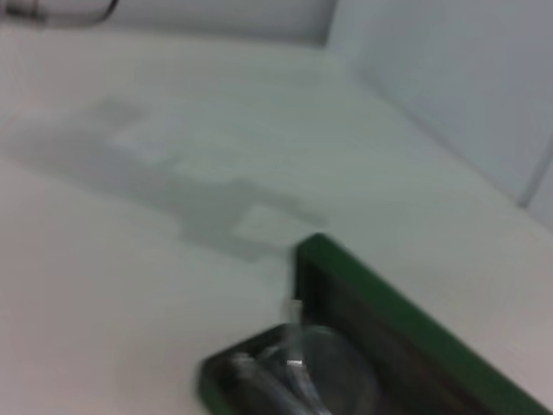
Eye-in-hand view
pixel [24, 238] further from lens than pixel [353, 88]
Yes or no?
No.
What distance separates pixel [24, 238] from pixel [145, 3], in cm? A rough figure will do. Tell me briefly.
roughly 40 cm
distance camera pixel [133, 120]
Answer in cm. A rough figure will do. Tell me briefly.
Roughly 57 cm from the viewpoint.
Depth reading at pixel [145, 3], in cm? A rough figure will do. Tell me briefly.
The camera is 69 cm from pixel [145, 3].
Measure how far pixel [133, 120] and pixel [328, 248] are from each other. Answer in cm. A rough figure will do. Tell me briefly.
About 33 cm.
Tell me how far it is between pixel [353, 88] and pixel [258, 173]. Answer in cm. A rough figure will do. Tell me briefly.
About 28 cm apart.
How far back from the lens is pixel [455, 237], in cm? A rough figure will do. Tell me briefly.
Its depth is about 49 cm.
